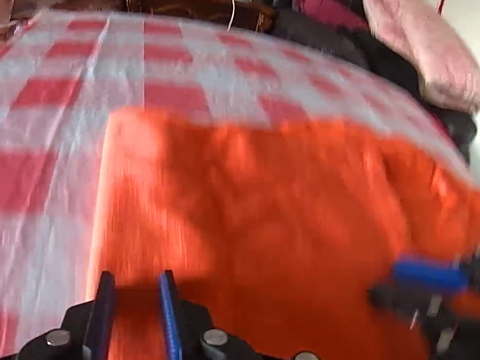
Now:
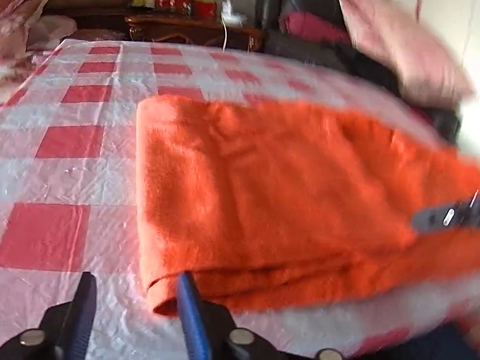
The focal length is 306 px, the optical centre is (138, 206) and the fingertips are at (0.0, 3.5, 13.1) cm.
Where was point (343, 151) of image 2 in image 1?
[385, 197]
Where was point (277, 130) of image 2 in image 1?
[309, 171]
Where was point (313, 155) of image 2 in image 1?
[351, 206]
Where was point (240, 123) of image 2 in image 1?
[258, 162]
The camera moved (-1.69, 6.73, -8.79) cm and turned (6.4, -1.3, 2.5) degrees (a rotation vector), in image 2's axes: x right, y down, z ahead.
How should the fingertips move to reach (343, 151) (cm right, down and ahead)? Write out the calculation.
Same point in image 1: (385, 197)
Lens distortion: too large to triangulate
Depth by eye: about 25.1 cm
Right of the camera: about 20.4 cm
Down from the camera: about -5.5 cm
Offset = (right, down, depth) - fingertips = (20.4, -5.5, 25.1) - (0.0, 3.5, 13.1) = (20.4, -9.0, 12.0) cm
If I closed now, would that point be between the fingertips? no
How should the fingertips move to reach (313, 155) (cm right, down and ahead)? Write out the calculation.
Same point in image 1: (351, 206)
Lens distortion: too large to triangulate
Depth by eye: about 24.8 cm
Right of the camera: about 16.3 cm
Down from the camera: about -4.7 cm
Offset = (right, down, depth) - fingertips = (16.3, -4.7, 24.8) - (0.0, 3.5, 13.1) = (16.3, -8.2, 11.7) cm
If I closed now, would that point be between the fingertips? no
